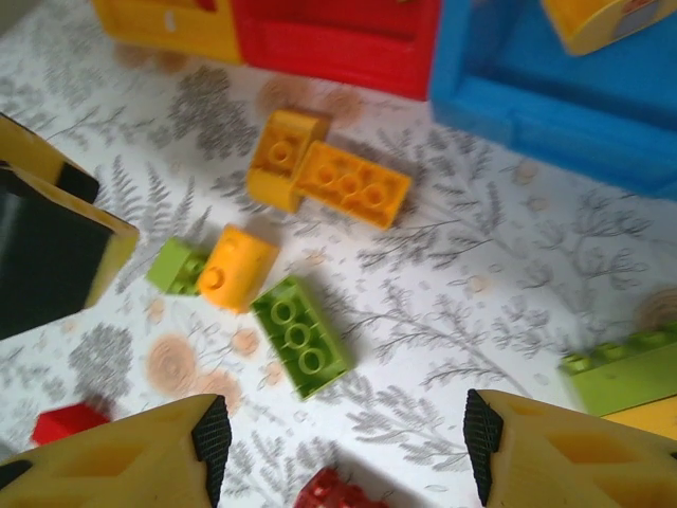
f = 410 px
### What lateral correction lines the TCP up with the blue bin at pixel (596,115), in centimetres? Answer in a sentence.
Relative to the jaws, the side-to-side position of the blue bin at pixel (596,115) is 10.6 cm to the right.

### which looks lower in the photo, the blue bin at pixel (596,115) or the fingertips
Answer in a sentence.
In the photo, the fingertips appear lower than the blue bin at pixel (596,115).

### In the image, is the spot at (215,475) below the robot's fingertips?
Yes.

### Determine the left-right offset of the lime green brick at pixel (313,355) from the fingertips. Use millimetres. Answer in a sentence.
The side-to-side move that centers the gripper on the lime green brick at pixel (313,355) is 16 mm to the left.

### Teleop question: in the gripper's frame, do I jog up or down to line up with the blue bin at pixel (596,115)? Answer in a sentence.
To aim directly at the blue bin at pixel (596,115), the end effector must shift, in its own frame, up.

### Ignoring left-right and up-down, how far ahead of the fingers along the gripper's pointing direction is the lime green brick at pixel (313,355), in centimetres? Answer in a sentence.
Looking down the gripper's axis, the fingertips are behind the lime green brick at pixel (313,355) by 11.7 cm.

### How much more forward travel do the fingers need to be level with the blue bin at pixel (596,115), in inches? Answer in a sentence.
The remaining forward travel before the fingers are even with the blue bin at pixel (596,115) is 4.3 in.

